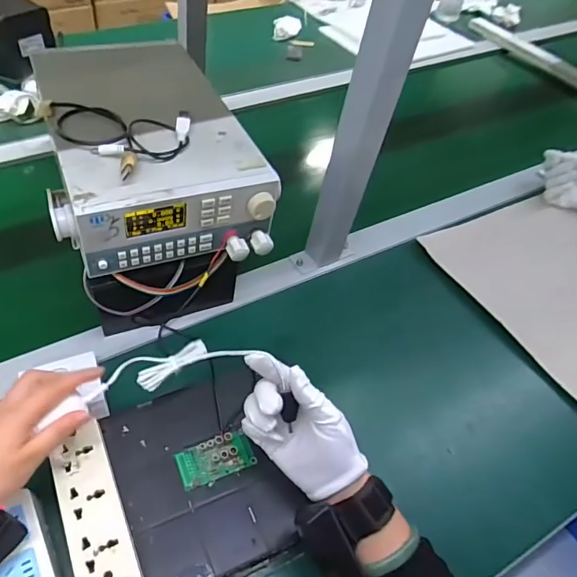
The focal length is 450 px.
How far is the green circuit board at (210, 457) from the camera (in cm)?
47.5
